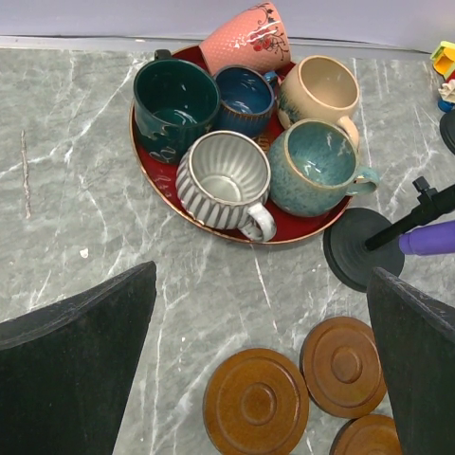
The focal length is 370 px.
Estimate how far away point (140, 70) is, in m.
0.379
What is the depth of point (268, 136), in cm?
50.2
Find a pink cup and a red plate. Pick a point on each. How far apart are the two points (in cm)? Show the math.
Pink cup: at (252, 40), depth: about 45.2 cm
Red plate: at (292, 227), depth: about 45.9 cm
Gap in the image plane: about 23.5 cm
Depth gap = 45.9 - 45.2 = 0.7 cm
Straight-line distance = sqrt(gap in the image plane^2 + depth gap^2) = sqrt(23.5^2 + 0.7^2) = 23.5 cm
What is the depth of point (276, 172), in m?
0.417
